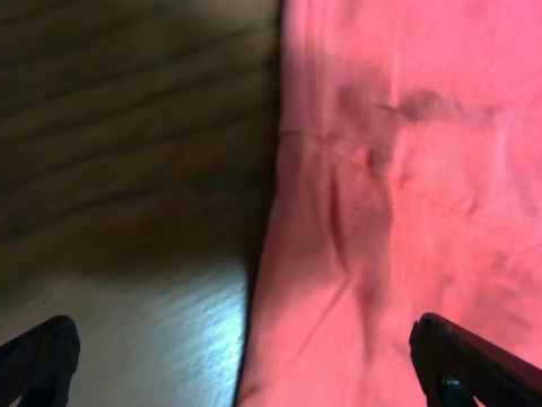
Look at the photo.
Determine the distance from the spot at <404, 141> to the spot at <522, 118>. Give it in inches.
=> 2.0 inches
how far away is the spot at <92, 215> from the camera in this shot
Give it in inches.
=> 4.5 inches
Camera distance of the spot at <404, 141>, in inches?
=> 5.3 inches
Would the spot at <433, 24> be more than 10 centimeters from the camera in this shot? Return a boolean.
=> true
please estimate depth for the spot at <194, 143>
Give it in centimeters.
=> 12.0 centimeters
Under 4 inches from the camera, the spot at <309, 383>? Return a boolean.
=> false
